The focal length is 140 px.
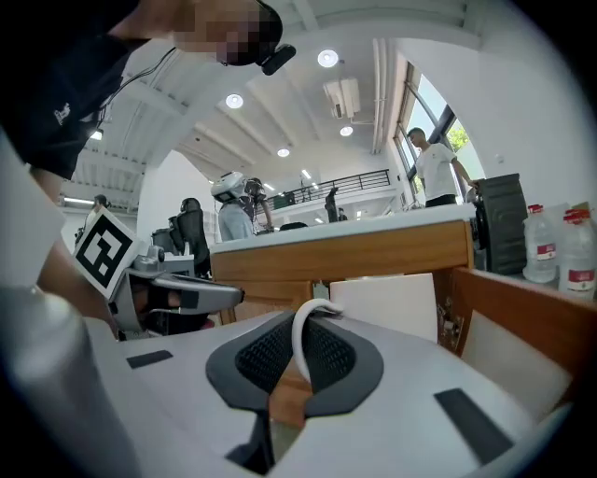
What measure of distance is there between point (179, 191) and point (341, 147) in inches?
249.12

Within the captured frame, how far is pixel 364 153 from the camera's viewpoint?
17.358 ft

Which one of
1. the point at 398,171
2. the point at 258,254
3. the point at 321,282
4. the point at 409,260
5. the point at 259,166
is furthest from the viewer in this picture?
the point at 259,166

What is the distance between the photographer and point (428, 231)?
0.166 metres

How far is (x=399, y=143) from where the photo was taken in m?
3.924

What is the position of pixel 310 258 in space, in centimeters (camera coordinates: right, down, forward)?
(1.9, 3.0, 24.0)

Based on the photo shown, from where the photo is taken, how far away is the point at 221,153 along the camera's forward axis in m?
5.425

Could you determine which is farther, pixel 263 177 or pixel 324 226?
pixel 263 177

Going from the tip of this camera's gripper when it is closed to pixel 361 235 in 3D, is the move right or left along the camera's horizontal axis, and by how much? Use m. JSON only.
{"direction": "right", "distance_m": 0.104}

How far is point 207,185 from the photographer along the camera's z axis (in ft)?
12.080

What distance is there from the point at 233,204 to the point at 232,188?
0.174m

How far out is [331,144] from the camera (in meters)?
5.553

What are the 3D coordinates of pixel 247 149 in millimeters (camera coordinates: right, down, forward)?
(-2380, -4196, 5643)

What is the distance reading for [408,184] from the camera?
400.7 cm

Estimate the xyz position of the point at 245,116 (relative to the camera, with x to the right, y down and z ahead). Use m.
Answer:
(-1.954, -4.555, 3.980)

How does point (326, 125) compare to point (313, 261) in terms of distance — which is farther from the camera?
point (326, 125)

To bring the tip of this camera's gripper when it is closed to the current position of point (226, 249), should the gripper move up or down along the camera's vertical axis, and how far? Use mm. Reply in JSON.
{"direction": "up", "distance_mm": 30}

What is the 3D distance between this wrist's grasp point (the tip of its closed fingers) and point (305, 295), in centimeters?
14.4

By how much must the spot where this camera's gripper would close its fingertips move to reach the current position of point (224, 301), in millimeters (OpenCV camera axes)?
(-86, 22, 49)

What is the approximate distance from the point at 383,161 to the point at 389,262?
696.4 centimetres

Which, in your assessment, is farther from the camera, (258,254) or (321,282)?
(258,254)

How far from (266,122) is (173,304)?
21.043 feet

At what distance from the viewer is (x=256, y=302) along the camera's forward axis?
28.5 centimetres

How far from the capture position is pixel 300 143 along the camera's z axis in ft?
18.642

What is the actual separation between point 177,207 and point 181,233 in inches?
87.58

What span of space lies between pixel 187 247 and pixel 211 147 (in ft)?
20.107

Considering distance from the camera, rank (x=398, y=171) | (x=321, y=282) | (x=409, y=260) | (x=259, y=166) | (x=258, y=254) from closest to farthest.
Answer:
(x=409, y=260), (x=321, y=282), (x=258, y=254), (x=398, y=171), (x=259, y=166)
